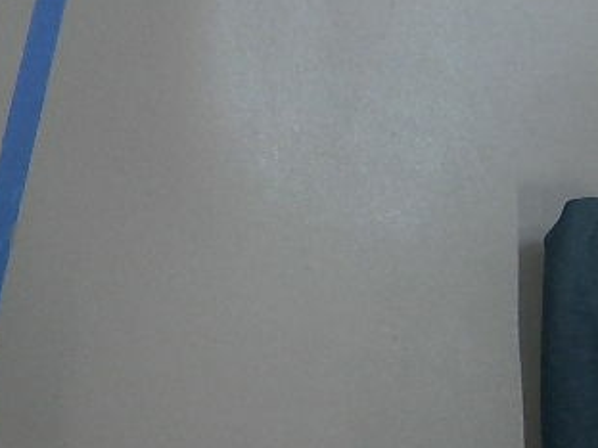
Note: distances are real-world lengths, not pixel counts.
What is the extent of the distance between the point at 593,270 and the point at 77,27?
21.3 cm

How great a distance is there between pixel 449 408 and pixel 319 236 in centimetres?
7.8

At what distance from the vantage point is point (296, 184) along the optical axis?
0.33 meters

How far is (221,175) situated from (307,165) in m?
0.04

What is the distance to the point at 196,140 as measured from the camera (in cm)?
32.1

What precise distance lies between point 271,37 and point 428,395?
14.8 centimetres

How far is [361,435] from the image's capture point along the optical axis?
0.30m

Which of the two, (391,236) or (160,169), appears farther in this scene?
(391,236)

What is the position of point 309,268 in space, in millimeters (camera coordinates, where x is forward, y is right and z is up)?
(318, 4, -16)

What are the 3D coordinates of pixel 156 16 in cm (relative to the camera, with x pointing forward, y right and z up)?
(33.4, -5.2, 7.6)

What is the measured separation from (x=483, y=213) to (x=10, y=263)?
18.2 centimetres

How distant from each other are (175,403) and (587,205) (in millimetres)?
182

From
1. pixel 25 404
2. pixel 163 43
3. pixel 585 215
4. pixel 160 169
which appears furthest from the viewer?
pixel 585 215

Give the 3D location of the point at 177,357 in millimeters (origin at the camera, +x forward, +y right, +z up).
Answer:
(287, -40, -43)

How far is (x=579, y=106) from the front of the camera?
39.7 cm

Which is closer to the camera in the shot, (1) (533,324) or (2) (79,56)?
(2) (79,56)

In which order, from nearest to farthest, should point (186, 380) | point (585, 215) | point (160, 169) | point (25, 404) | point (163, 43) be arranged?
point (25, 404) < point (186, 380) < point (160, 169) < point (163, 43) < point (585, 215)

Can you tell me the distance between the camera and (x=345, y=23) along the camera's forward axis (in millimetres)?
366

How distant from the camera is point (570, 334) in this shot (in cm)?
33.8

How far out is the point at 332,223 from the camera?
1.078ft

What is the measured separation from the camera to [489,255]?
35.0cm

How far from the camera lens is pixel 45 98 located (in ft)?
1.00

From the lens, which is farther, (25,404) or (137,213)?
(137,213)
